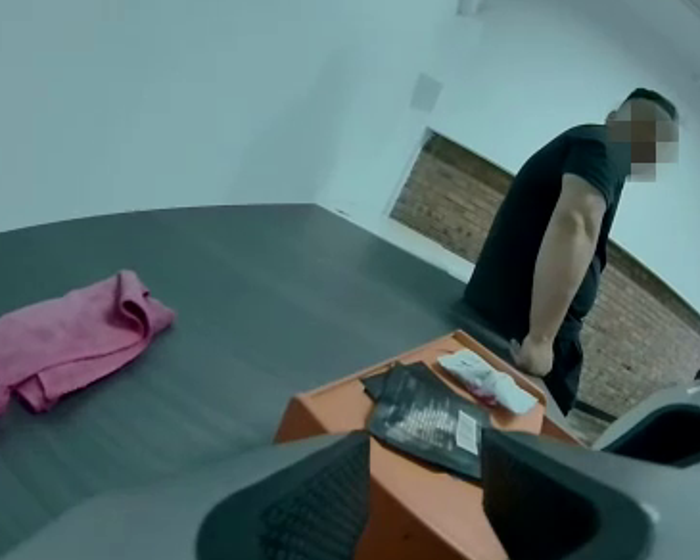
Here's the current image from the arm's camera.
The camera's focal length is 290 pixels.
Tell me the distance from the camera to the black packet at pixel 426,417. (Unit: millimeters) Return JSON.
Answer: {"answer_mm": 174}
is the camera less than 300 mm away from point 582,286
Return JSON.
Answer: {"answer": false}
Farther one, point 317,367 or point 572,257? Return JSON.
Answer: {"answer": "point 572,257"}
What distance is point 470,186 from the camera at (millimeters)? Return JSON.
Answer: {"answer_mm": 1758}
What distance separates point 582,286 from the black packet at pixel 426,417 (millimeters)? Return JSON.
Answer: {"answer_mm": 635}
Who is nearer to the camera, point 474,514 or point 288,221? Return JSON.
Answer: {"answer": "point 474,514"}
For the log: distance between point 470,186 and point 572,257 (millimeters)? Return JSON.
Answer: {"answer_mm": 1502}
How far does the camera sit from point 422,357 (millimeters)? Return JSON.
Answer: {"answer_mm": 247}
